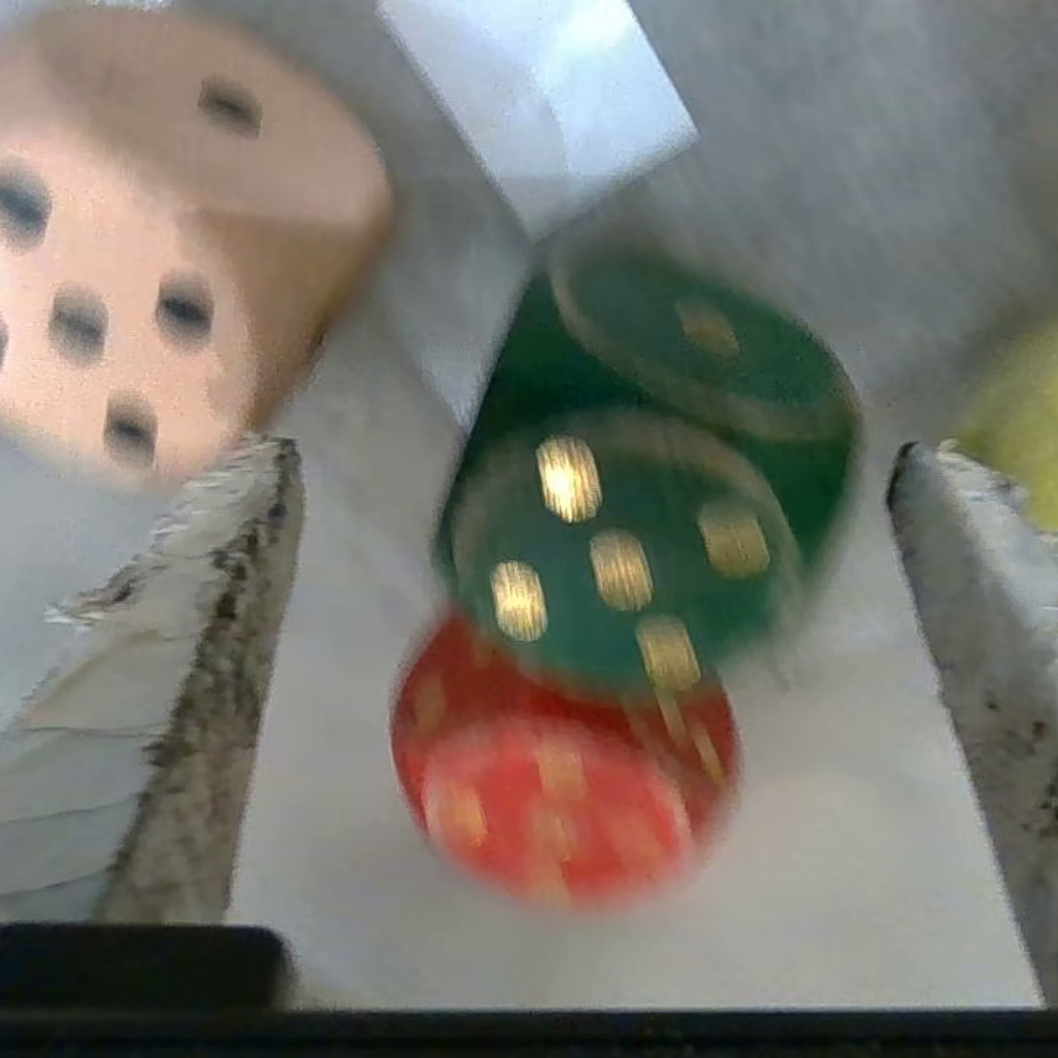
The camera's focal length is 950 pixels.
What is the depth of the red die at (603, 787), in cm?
16.0
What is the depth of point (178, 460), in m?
0.129
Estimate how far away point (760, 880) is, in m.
0.242
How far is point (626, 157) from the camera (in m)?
0.145
